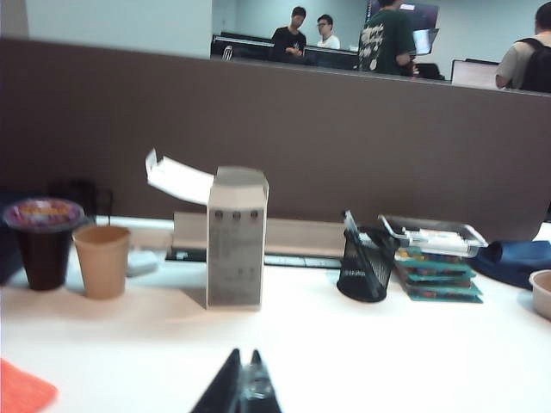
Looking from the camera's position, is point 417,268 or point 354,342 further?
point 417,268

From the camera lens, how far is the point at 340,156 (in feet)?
2.525

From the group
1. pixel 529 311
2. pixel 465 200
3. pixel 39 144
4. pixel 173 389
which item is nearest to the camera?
pixel 173 389

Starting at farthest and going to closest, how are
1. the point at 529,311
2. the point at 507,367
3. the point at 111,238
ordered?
the point at 529,311 > the point at 111,238 > the point at 507,367

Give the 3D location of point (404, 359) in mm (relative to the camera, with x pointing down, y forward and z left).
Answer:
(198, 512, -158)

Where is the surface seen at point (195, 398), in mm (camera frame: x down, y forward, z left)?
(203, 417, 92)

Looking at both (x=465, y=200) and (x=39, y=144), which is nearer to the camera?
(x=39, y=144)

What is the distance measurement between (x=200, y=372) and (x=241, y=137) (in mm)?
437

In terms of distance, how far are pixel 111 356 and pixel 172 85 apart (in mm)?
464

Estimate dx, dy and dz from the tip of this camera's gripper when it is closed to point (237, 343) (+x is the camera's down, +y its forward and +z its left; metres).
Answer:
(0.138, 0.410, 0.050)

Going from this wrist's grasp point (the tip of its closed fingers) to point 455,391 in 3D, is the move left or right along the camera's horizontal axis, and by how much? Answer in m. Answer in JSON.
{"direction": "right", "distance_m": 0.214}

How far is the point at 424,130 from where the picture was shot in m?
0.762

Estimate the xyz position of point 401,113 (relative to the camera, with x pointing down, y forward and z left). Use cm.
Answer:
(-18.0, 74.8, -22.6)

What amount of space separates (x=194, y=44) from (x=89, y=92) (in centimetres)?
94.6

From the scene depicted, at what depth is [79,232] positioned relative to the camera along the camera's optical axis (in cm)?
55.1

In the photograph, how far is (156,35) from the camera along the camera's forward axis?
1.505 metres

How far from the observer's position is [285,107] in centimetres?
73.0

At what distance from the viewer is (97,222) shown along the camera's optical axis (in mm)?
783

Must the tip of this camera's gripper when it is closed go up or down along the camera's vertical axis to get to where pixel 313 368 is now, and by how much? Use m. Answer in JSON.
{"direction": "down", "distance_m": 0.159}

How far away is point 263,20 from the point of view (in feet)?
13.748

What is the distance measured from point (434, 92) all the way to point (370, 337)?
0.470 metres

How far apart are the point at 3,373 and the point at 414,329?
51.2cm

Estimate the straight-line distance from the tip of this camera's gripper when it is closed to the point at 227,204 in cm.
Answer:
41.9

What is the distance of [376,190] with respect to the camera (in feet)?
2.634

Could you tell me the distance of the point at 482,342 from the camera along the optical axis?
0.564 m

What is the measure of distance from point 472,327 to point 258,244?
352 mm

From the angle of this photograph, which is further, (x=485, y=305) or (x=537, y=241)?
(x=537, y=241)
